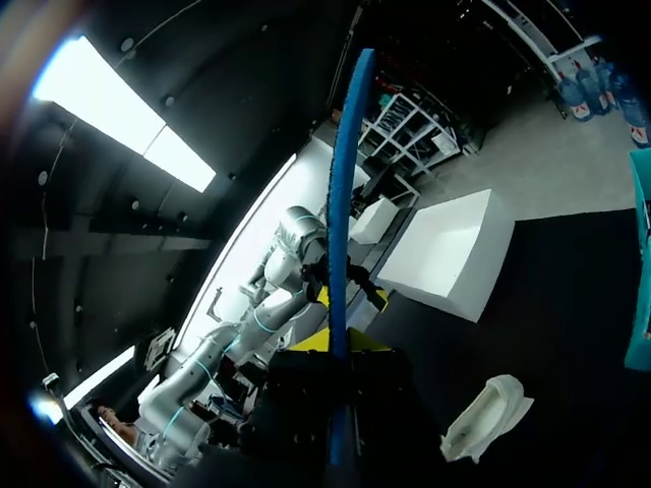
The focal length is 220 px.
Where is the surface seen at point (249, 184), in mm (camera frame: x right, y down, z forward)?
(-2107, -1521, 4463)

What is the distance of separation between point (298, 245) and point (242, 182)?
4813mm

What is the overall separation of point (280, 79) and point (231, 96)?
1.167 metres

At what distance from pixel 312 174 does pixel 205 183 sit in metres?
3.110

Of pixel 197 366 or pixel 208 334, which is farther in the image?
pixel 208 334

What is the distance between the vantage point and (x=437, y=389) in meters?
0.381

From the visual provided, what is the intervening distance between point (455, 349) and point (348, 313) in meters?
0.796

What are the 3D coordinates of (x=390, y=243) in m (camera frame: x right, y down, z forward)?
(0.301, -0.042, 1.286)

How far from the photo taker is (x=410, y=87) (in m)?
2.341

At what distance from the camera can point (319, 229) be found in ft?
1.477

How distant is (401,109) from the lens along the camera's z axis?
2712mm

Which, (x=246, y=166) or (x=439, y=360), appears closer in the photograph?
(x=439, y=360)

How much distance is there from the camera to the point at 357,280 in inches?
15.51

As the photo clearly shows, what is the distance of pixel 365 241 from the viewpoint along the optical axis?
1627mm

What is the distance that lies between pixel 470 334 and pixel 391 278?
0.323 m

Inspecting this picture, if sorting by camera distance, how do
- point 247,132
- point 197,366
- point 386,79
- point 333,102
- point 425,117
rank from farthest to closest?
point 333,102, point 247,132, point 425,117, point 386,79, point 197,366

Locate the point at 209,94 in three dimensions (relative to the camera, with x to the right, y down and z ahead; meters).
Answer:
(-1.694, -2.009, 1.791)

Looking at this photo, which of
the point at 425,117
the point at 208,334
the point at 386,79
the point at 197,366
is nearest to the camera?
the point at 197,366

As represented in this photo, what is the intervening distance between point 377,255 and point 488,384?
3.740 ft

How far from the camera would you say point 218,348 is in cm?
58.1

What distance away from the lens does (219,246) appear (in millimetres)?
4385

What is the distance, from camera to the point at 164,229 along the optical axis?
97.49 inches

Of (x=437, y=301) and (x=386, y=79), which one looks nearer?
(x=437, y=301)
